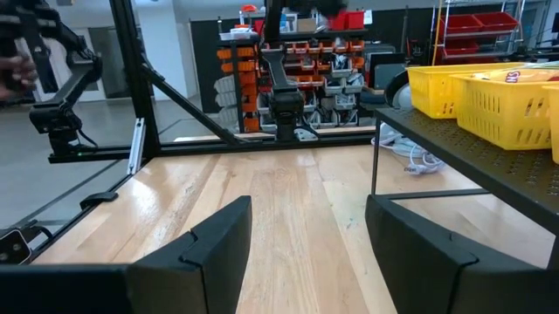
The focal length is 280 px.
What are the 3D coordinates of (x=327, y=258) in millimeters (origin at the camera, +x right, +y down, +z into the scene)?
(59, 126, 351)

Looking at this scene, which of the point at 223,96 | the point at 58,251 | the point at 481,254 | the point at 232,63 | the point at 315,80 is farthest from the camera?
the point at 223,96

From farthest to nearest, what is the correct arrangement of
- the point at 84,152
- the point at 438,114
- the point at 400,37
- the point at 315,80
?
1. the point at 400,37
2. the point at 315,80
3. the point at 84,152
4. the point at 438,114

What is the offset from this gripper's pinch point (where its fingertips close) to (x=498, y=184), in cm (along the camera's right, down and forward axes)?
(13.7, -0.1, 8.0)

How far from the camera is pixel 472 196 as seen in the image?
46.8 centimetres

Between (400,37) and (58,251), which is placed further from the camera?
(400,37)

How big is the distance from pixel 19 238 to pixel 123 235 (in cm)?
11.9

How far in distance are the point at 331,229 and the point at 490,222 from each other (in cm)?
22.7

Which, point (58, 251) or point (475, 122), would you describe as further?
point (58, 251)

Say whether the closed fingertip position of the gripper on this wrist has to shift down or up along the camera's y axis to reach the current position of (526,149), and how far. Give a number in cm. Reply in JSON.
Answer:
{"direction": "up", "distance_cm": 2.6}

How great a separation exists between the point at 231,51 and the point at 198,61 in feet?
6.80

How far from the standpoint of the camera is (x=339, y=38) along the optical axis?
2.17 m

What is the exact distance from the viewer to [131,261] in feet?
1.20

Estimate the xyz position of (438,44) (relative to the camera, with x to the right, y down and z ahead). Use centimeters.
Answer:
(211.7, -152.5, 374.4)

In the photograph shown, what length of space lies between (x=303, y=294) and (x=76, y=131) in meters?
0.77

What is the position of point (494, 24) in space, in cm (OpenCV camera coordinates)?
(273.0, -170.1, 354.0)

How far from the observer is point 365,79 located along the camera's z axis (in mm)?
2324

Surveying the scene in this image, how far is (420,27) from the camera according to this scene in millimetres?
4295

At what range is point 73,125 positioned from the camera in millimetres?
744

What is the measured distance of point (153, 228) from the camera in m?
0.43

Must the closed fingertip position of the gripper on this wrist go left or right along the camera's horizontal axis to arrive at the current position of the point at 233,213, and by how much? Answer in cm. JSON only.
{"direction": "left", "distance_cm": 2.5}

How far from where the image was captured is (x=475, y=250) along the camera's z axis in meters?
0.06

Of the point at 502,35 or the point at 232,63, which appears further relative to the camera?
the point at 502,35

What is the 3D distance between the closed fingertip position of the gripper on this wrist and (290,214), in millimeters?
352

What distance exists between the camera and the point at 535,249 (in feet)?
1.13

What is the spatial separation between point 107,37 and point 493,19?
551.7 centimetres

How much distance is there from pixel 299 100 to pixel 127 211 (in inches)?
18.03
